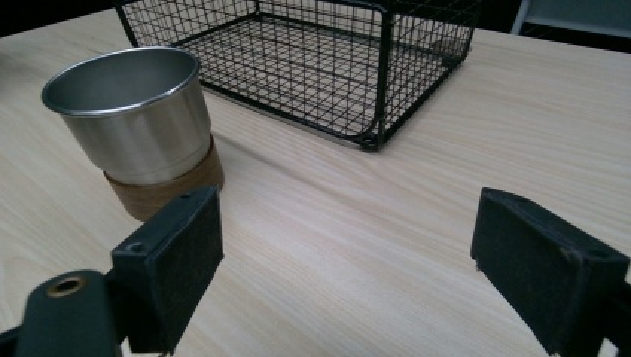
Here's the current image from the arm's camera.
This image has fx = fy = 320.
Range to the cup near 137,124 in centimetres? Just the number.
15.6
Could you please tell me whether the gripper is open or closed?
The gripper is open.
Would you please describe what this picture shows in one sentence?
A metal cup with a brown band around its base stands on a pale wood-grain table near a black wire basket, with two dark gripper fingers in the foreground.
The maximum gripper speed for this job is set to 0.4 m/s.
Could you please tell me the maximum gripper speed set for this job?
The maximum gripper speed is set to 0.4 m/s.
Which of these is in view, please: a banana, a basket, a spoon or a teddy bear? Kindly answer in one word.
Basket
